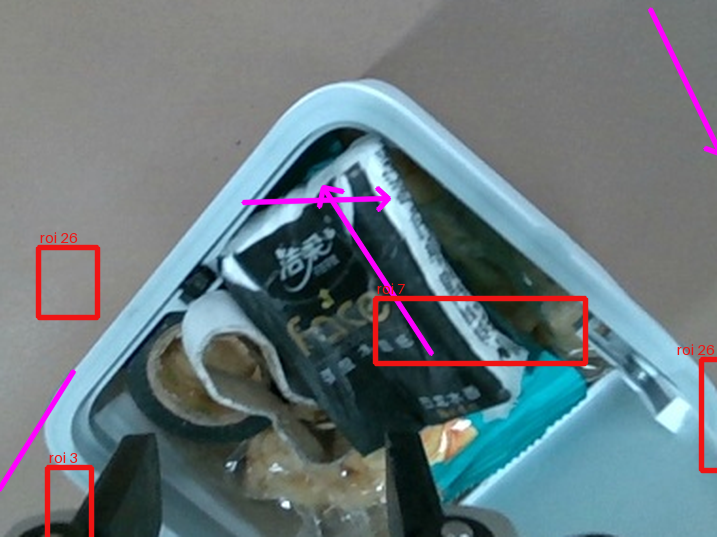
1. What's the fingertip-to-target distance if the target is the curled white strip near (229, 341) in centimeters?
~4.5 centimeters.
